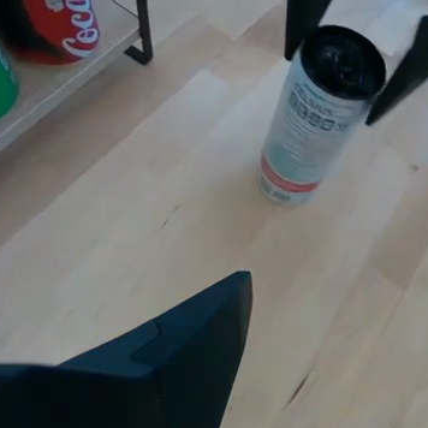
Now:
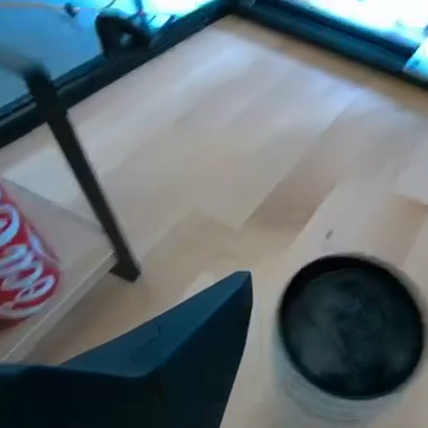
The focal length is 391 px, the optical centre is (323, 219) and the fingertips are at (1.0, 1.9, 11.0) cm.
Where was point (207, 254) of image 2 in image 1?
[206, 56]
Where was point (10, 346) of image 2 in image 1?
[59, 84]
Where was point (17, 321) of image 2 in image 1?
[73, 59]
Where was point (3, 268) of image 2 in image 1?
[74, 4]
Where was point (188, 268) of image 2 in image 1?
[190, 64]
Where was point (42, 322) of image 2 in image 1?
[85, 70]
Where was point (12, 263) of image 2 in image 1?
[79, 3]
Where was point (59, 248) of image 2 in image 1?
[99, 11]
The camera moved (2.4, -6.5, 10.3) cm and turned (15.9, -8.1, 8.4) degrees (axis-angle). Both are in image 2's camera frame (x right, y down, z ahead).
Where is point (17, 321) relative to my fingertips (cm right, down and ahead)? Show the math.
Match in image 1: (73, 59)
Lens distortion: small
Corrected for the turn = (73, 59) rotated by (-15.9, 8.1, -8.4) degrees = (146, 211)
Disparity in x = 146 - 17 = 129 px
Pixels from centre = 146 - 323 = -177 px
Depth = (focal length * move right - pixels from centre * move ahead) / disparity = (391 * 2.4 - (-177) * 10.3) / 129 = (938.4 - (-1823.1)) / 129 = 2761.5 / 129 = 21.4 cm
Right of the camera: about -17.0 cm
Down from the camera: about 5.7 cm
From the fingertips = (right, down, depth) - fingertips = (-17.0, 5.7, 21.4) - (1.0, 1.9, 11.0) = (-18.0, 3.8, 10.4) cm
Between the fingers? no
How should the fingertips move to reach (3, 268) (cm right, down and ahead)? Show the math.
Match in image 1: (74, 4)
Lens distortion: small
Corrected for the turn = (74, 4) rotated by (-15.9, 8.1, -8.4) degrees = (147, 167)
Disparity in x = 147 - 3 = 144 px
Pixels from centre = 147 - 323 = -176 px
Depth = (focal length * move right - pixels from centre * move ahead) / disparity = (391 * 2.4 - (-176) * 10.3) / 144 = (938.4 - (-1812.8)) / 144 = 2751.2 / 144 = 19.1 cm
Right of the camera: about -15.9 cm
Down from the camera: about 2.4 cm
From the fingertips = (right, down, depth) - fingertips = (-15.9, 2.4, 19.1) - (1.0, 1.9, 11.0) = (-16.9, 0.5, 8.1) cm
Between the fingers? no
